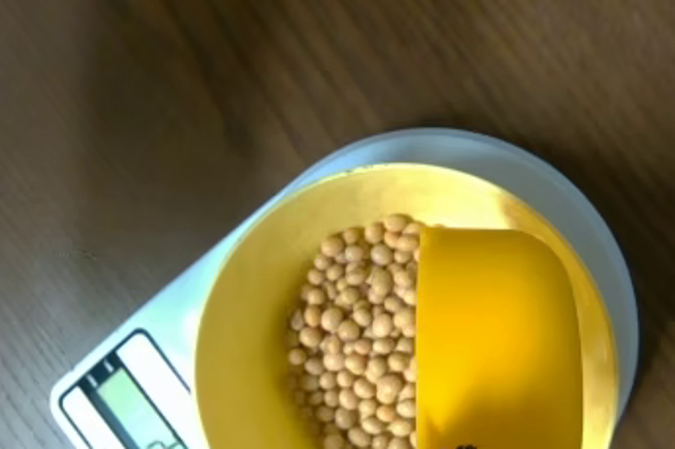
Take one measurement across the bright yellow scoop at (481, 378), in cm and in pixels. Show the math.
True size ≈ 3.2 cm
Endpoints: (418, 378), (581, 378)
Size in pixels = 581 − 418 = 163 px
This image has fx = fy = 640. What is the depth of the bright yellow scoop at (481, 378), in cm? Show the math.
Depth = focal length × true size / size in pixels = 640 × 3.2 / 163 = 12.6 cm
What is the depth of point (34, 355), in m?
0.279
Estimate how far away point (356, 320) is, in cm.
21.1
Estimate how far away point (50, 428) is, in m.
0.281
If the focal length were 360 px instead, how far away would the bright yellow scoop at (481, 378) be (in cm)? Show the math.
Depth = focal length × true size / size in pixels = 360 × 3.2 / 163 = 7.1 cm
